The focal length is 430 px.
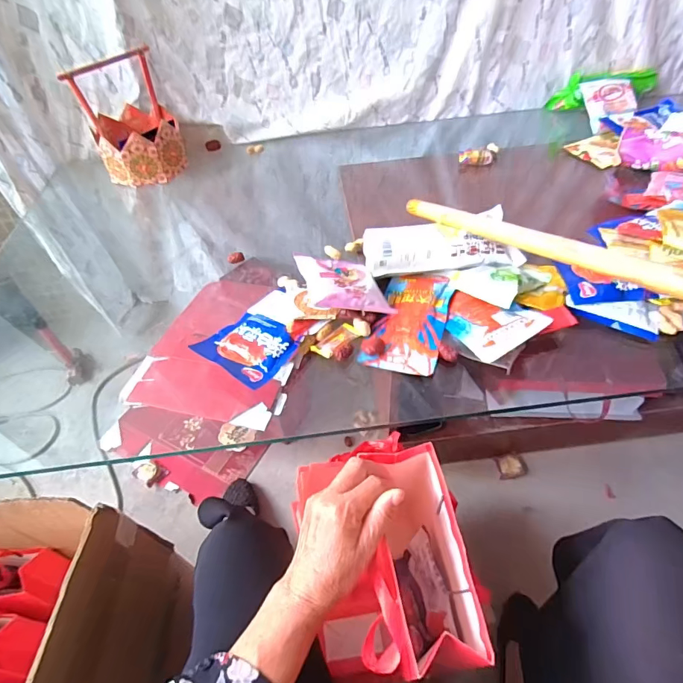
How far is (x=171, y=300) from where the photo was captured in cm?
136.6

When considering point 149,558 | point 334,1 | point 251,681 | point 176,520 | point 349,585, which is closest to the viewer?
point 251,681

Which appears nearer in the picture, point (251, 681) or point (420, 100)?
point (251, 681)

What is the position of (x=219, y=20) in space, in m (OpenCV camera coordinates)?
(-0.238, -0.627, 0.834)

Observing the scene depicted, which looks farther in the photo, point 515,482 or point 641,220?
point 515,482

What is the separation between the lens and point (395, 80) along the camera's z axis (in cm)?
94.4

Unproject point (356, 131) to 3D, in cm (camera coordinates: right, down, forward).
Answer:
(3.5, -50.0, 101.7)

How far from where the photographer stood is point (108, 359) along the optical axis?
1260mm

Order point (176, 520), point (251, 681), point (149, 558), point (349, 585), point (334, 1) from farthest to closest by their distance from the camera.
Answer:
point (176, 520) > point (334, 1) > point (149, 558) > point (349, 585) > point (251, 681)

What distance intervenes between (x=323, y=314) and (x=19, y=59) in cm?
85.8

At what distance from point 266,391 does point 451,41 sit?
0.92 metres

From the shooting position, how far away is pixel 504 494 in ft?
2.92

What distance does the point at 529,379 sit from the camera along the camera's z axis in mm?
808

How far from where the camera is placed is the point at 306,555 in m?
0.38

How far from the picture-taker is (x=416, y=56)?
91.4cm

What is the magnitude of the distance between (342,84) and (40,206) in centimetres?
72.4

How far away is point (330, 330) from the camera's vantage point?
57.8 cm

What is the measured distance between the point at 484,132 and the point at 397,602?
104.1 centimetres

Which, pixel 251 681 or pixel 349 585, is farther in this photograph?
pixel 349 585

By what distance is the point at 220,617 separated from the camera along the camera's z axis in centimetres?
41.3

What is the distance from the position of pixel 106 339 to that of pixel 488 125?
3.861 ft

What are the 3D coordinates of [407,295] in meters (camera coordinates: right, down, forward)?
(0.093, -0.065, 0.603)

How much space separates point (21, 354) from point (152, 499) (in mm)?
592
